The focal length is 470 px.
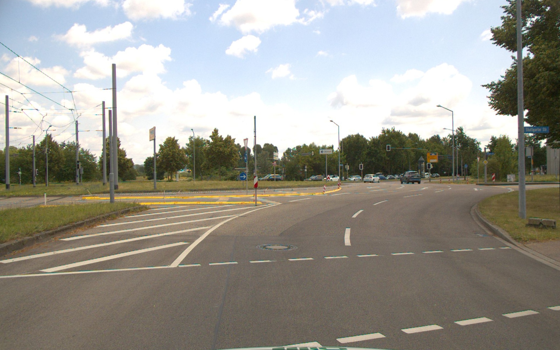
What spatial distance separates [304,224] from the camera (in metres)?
13.5

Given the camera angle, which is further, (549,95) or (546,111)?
(546,111)

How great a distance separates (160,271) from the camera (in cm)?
719

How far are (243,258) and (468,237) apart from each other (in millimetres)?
6031

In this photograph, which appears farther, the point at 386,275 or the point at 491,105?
the point at 491,105

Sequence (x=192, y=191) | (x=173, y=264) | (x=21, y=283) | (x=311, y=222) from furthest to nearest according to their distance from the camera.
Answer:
(x=192, y=191) > (x=311, y=222) > (x=173, y=264) > (x=21, y=283)

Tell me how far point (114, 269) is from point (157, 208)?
453 inches

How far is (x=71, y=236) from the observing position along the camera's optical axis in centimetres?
1070

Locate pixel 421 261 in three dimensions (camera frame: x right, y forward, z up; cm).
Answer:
(239, 819, -149)

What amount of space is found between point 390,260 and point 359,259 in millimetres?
530

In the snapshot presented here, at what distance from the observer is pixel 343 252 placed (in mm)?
9090

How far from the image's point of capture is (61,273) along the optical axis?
6.99m

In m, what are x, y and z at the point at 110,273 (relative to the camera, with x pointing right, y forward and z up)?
(-2.61, 7.05, -1.44)

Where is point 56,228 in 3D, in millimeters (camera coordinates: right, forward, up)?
(-5250, 10855, -1234)

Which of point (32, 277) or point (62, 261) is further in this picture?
point (62, 261)

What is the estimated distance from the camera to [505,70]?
20999 millimetres

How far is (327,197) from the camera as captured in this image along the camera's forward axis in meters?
26.3

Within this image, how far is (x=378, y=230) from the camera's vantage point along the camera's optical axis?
12415 mm

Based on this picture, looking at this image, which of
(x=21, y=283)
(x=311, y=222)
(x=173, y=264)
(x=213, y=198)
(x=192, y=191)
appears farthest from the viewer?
(x=192, y=191)

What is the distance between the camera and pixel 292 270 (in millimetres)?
7275

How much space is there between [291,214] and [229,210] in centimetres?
276

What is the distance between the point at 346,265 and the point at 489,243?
4.51 meters

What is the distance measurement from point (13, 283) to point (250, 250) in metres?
4.06
